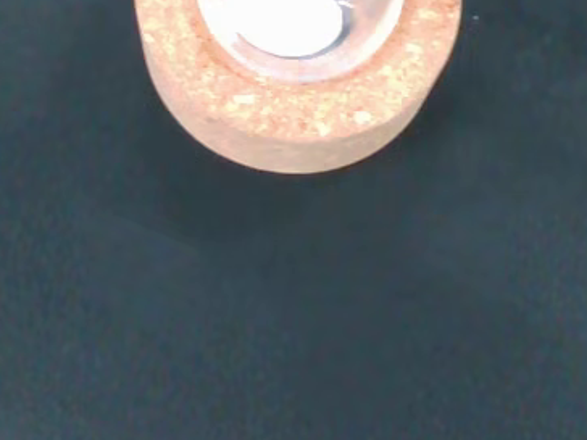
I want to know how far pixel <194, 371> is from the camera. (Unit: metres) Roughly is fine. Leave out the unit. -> 0.24
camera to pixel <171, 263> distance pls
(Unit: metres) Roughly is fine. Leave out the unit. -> 0.24
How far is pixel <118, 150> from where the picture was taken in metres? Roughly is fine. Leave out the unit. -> 0.25
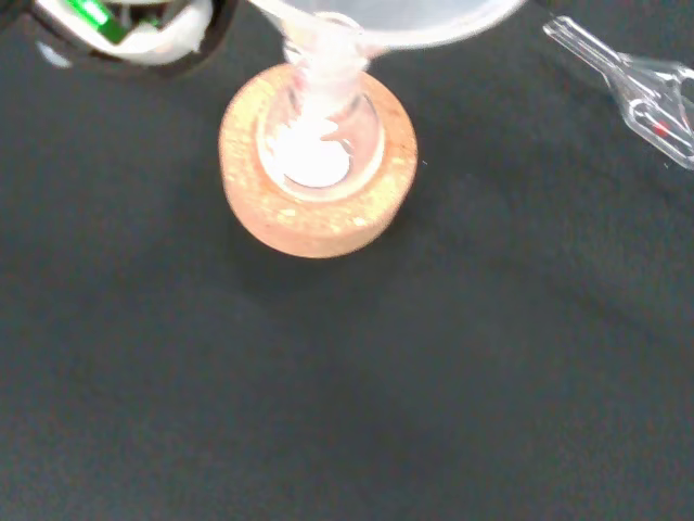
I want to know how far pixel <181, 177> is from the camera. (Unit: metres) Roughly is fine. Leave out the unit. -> 0.28
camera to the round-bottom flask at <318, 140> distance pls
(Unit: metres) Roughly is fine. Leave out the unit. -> 0.25
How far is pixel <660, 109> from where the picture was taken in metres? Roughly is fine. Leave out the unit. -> 0.31
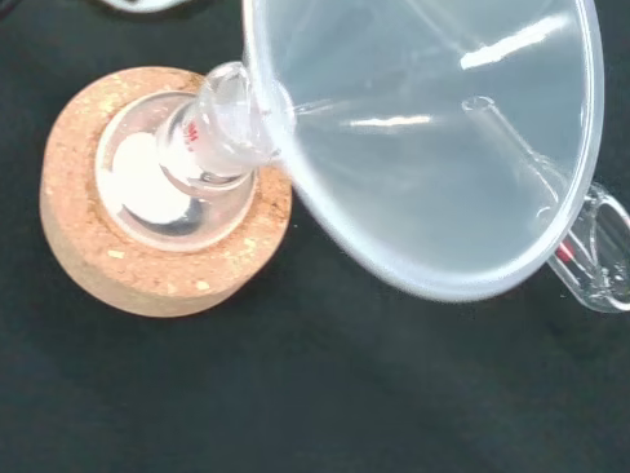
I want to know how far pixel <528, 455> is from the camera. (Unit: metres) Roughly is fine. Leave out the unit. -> 0.30
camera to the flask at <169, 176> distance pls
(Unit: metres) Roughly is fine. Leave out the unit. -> 0.23
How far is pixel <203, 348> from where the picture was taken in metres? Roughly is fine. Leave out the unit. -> 0.26
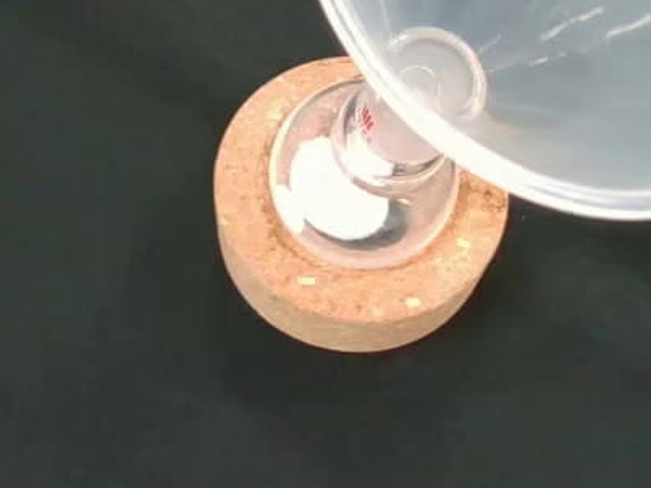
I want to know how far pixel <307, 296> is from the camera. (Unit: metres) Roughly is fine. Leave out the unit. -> 0.25
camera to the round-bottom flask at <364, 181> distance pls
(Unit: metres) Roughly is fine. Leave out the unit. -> 0.24
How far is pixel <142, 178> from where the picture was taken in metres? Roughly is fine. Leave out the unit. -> 0.29
